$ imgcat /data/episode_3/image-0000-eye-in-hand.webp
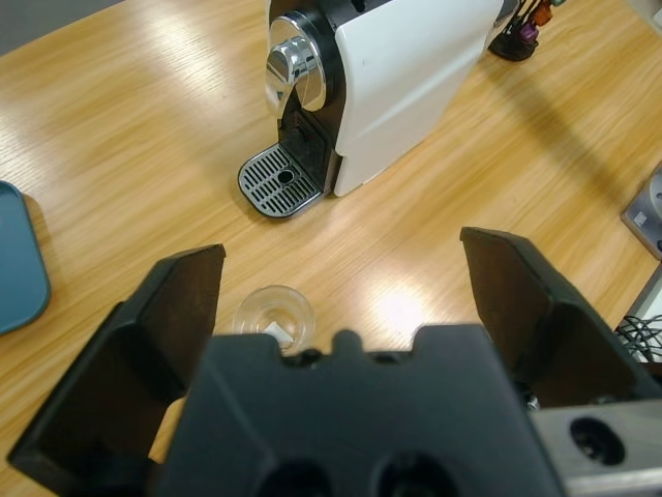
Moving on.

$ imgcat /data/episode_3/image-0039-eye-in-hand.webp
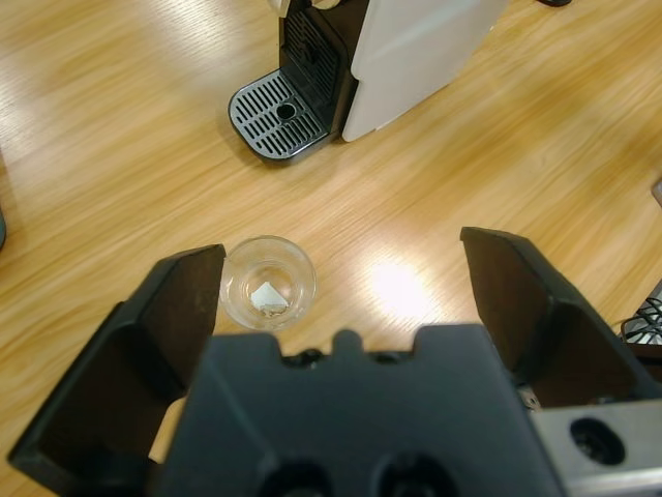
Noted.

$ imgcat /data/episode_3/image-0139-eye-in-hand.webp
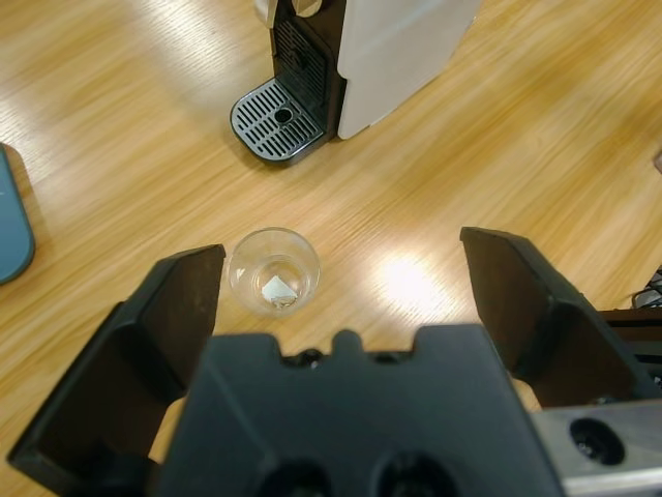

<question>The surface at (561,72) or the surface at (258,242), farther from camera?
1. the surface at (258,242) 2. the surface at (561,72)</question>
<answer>2</answer>
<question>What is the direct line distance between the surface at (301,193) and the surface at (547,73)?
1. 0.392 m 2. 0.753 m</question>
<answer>1</answer>
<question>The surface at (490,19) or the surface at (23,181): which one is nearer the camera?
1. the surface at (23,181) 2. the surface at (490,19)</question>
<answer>1</answer>
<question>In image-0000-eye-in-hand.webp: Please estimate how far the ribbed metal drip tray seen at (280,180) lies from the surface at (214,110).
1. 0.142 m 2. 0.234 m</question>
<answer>1</answer>
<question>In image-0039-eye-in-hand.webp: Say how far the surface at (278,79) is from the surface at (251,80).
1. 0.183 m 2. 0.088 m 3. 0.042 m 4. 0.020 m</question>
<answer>3</answer>
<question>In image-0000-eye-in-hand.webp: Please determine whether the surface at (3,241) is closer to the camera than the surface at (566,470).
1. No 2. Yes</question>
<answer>1</answer>
